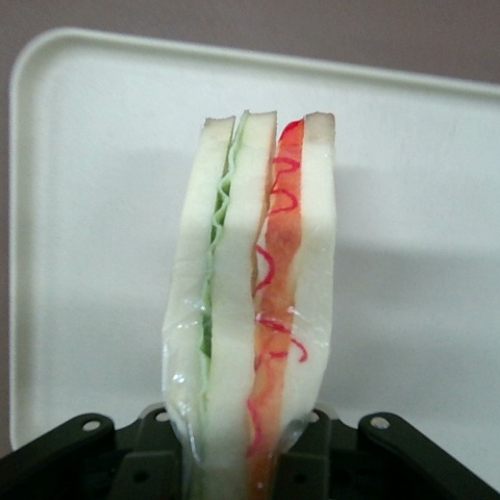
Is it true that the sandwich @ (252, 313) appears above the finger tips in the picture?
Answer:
yes
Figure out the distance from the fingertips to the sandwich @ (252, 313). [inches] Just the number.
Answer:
2.7
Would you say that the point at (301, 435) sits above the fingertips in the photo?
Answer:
no
